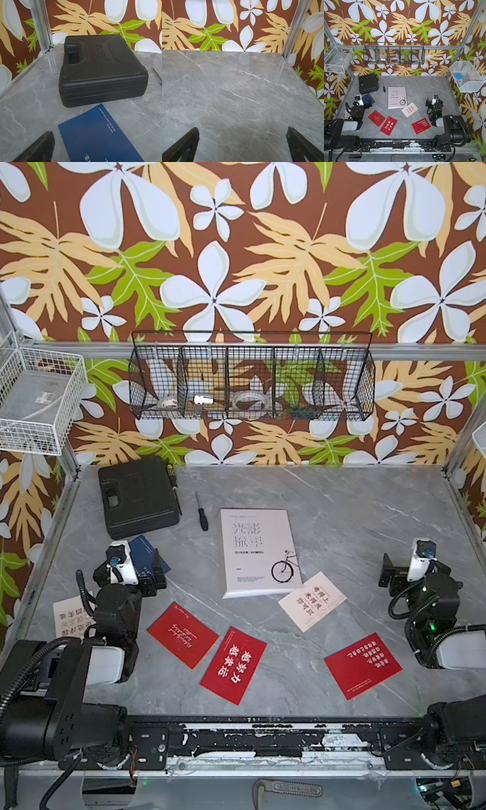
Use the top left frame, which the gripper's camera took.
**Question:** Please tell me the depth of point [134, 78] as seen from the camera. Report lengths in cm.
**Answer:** Approximately 24.8 cm

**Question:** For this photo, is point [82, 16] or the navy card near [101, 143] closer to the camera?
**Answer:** The navy card near [101, 143]

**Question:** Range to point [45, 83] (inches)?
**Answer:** Approximately 14.2 in

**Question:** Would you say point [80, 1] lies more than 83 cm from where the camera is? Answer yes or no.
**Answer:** No

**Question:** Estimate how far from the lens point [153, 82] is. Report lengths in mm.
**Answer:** Approximately 315 mm

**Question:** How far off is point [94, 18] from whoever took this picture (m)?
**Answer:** Approximately 0.461 m

